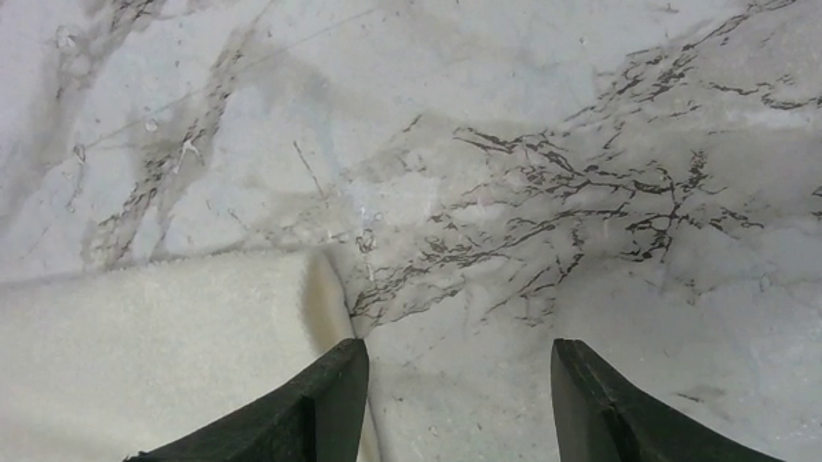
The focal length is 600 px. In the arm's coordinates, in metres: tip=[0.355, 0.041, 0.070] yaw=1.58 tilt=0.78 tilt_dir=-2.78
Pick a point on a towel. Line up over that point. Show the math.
Towel: at (64, 373)
Where the gripper would land: (519, 307)
Offset right in the picture ≈ -0.219 m
Offset up in the picture ≈ -0.046 m
Picture right, in the arm's axes = (cos(yaw), sin(yaw)) = (cos(1.58), sin(1.58)) = (-0.009, 1.000)
Picture up, in the arm's axes = (-sin(yaw), cos(yaw)) = (-1.000, -0.009)
Move = offset right × picture right + offset up × picture up = -0.219 × (-0.009, 1.000) + (-0.046) × (-1.000, -0.009) = (0.048, -0.219) m
New position = tip + move = (0.355, 0.041) + (0.048, -0.219) = (0.403, -0.178) m
Length of the move = √(0.048² + (-0.219)²) = 0.224 m
Lined up already (within 0.02 m)? 0.224 ≥ 0.02, so no
